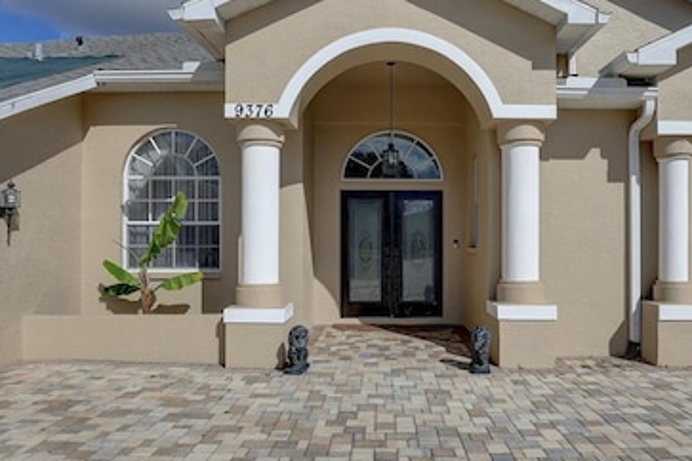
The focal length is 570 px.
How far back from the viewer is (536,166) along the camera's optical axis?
7.34 metres

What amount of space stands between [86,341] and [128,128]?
334cm

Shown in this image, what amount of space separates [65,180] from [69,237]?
863 millimetres

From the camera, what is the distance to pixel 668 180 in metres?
7.56

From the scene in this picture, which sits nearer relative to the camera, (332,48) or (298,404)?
(298,404)

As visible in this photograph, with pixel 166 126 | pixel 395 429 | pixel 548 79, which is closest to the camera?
pixel 395 429

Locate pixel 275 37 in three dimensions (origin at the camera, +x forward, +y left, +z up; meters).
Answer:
(7.49, 0.89, 2.51)

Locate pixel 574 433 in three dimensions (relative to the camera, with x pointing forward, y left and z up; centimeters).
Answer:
(502, -210, -185)

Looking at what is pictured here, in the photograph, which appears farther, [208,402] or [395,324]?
[395,324]

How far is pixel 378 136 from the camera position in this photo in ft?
34.6

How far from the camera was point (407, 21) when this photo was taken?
24.1 feet

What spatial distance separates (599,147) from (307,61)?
434 cm

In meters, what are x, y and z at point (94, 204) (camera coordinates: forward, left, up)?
(9.27, 3.92, 0.40)

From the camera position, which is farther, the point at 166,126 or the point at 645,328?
the point at 166,126

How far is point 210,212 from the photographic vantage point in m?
9.41

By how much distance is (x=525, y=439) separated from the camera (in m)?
4.91

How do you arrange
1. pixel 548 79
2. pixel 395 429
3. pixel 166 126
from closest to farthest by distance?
pixel 395 429 → pixel 548 79 → pixel 166 126

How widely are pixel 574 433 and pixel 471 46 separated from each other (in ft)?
15.9

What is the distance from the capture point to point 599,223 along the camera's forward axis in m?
8.04

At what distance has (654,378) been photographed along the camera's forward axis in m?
6.83

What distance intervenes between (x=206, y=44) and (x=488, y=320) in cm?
548

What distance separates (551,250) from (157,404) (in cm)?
558

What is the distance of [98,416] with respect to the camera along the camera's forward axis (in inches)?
227
